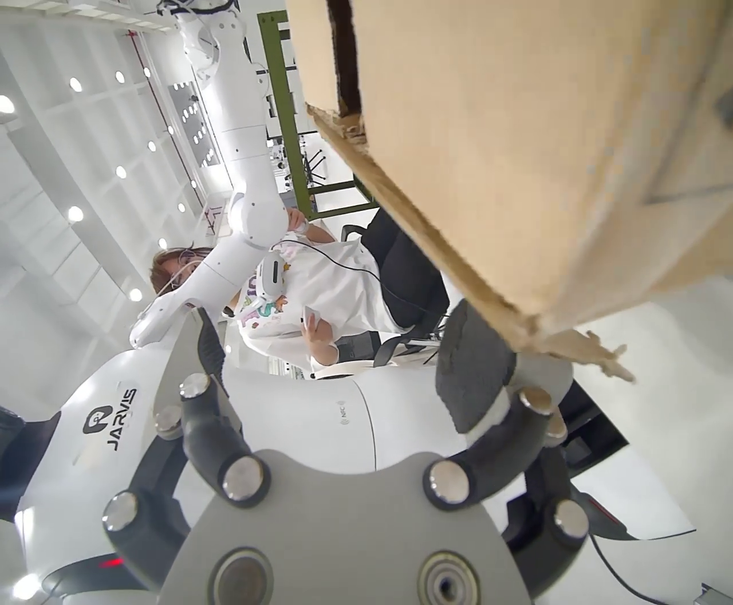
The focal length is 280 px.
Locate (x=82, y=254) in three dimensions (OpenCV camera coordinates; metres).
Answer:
(-4.206, -0.563, 3.976)

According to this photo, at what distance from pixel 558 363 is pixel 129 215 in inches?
258.67

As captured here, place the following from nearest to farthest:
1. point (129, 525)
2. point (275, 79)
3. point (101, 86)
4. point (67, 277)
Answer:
1. point (129, 525)
2. point (275, 79)
3. point (67, 277)
4. point (101, 86)

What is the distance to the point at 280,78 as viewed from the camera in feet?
2.634

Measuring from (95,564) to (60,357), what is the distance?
4.998 metres

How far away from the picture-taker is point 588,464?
0.510 metres

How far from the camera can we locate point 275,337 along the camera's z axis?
0.825m

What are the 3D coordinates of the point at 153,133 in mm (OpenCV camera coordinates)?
(-4384, -3399, 5646)

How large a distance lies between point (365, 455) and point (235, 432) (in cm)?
34.2

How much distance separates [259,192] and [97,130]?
627.1 centimetres

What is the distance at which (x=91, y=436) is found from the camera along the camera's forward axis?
0.272 meters

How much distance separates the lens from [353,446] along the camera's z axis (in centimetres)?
36.3

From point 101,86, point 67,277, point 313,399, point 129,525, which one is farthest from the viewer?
point 101,86

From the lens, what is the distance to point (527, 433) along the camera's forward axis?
6.4 centimetres

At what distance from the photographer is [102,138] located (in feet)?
14.576

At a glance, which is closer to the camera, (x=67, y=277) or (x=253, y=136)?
(x=253, y=136)

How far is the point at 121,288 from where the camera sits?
4559 millimetres

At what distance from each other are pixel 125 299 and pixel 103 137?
2.857m

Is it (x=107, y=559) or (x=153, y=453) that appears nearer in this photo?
(x=153, y=453)

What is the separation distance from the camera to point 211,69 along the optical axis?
405 millimetres

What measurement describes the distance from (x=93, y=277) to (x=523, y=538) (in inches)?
229.37

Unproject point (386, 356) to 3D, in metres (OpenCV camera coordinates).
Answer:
(0.091, 0.208, 0.867)

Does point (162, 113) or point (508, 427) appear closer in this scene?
point (508, 427)
